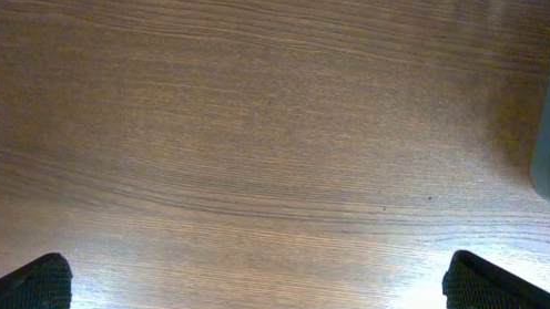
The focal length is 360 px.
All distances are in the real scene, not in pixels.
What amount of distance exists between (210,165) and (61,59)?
0.557 feet

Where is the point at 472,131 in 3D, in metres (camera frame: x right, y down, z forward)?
(0.191, -0.023, 0.347)

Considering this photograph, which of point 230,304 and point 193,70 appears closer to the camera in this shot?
point 193,70

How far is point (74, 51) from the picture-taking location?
12.92 inches

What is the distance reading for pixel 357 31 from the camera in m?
0.330

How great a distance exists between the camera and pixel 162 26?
0.326 m

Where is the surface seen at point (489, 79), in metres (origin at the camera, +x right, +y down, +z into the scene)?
(0.204, -0.072, 0.339)

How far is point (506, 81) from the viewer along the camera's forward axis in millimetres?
340

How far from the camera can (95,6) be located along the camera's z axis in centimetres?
32.3

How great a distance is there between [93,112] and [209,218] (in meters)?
0.149

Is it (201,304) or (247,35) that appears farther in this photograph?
(201,304)

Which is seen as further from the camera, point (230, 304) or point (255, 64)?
point (230, 304)

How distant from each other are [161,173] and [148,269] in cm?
10.0

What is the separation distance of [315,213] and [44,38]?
304mm

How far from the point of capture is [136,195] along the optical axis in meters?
0.350

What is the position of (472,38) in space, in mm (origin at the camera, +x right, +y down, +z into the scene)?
(185, -109, 333)

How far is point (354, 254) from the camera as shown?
36.4cm

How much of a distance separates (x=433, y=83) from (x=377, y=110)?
0.058 meters

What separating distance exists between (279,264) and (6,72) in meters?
0.319

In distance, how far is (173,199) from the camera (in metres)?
0.352

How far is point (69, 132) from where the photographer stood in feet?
1.114
